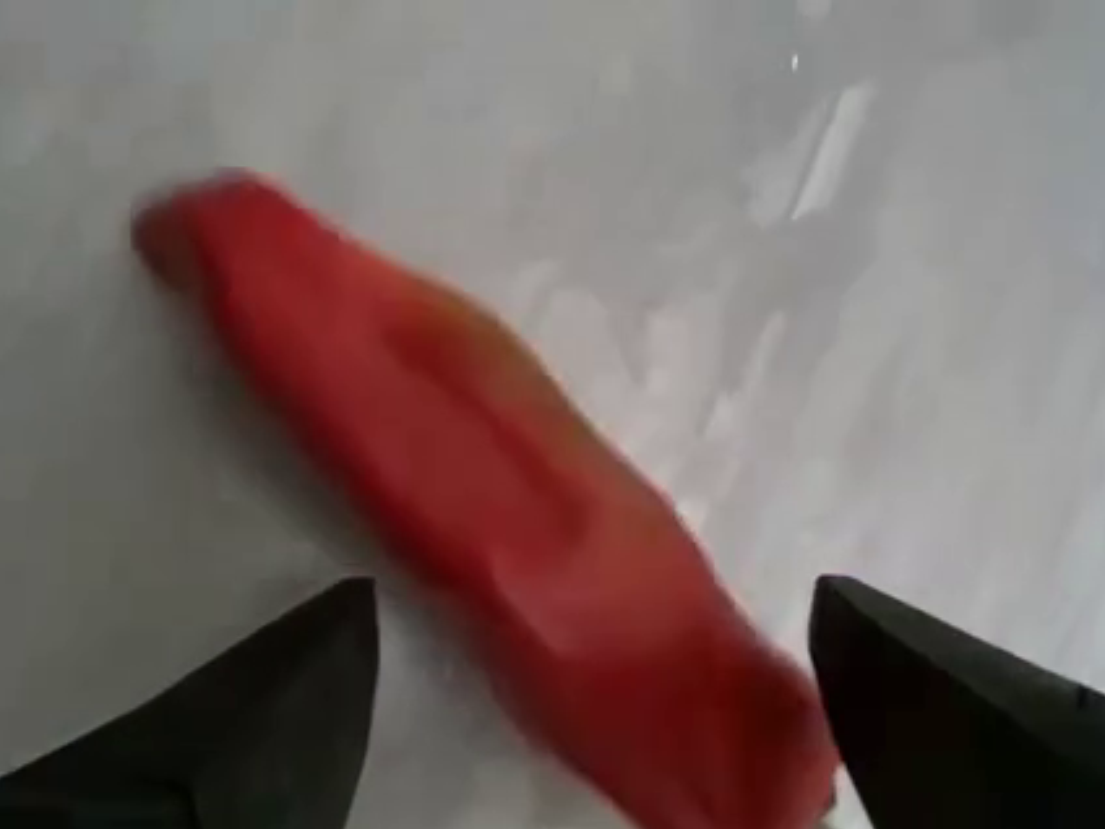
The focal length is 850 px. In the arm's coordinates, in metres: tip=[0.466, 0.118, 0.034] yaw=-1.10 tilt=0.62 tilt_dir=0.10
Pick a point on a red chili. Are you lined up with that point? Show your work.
Red chili: pixel (642, 679)
Where the gripper would land if it went straight down: (592, 620)
Error right in the picture ≈ 0.007 m
Error up in the picture ≈ -0.007 m
Picture right, in the arm's axes = (cos(yaw), sin(yaw)) = (cos(-1.10), sin(-1.10)) = (0.454, -0.891)
Picture up, in the arm's axes = (-sin(yaw), cos(yaw)) = (0.891, 0.454)
Move = error right × picture right + error up × picture up = 0.007 × (0.454, -0.891) + (-0.007) × (0.891, 0.454) = (-0.003, -0.009) m
Target = tip + move = (0.466, 0.118) + (-0.003, -0.009) = (0.463, 0.109) m
Length of the move = √((-0.003)² + (-0.009)²) = 0.009 m
Lined up (within 0.02 m)? 0.009 < 0.02, so yes
